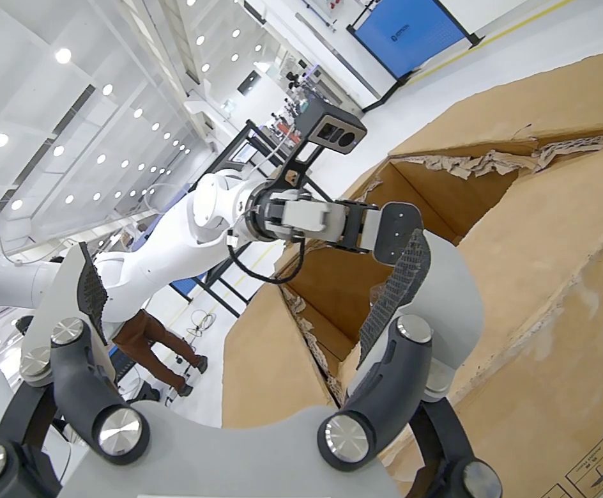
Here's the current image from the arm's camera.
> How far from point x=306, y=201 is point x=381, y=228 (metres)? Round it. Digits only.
0.07
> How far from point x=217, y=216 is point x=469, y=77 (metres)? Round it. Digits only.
3.05
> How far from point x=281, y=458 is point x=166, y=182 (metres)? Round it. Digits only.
6.22
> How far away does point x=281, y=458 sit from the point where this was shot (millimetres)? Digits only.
59
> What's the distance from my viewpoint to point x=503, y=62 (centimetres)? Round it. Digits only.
233
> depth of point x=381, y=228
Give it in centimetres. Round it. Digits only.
30
